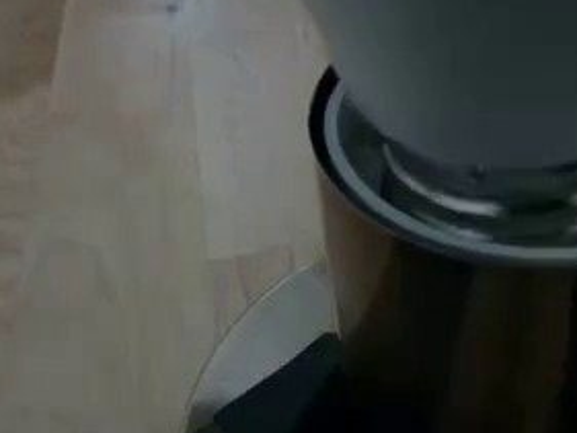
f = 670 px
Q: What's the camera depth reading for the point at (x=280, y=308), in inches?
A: About 5.4 inches.
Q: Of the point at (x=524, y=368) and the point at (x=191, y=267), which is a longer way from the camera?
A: The point at (x=191, y=267).
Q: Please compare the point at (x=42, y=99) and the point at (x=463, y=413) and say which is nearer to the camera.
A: The point at (x=463, y=413).
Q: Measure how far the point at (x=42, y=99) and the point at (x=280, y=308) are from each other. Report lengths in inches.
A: About 4.7 inches.
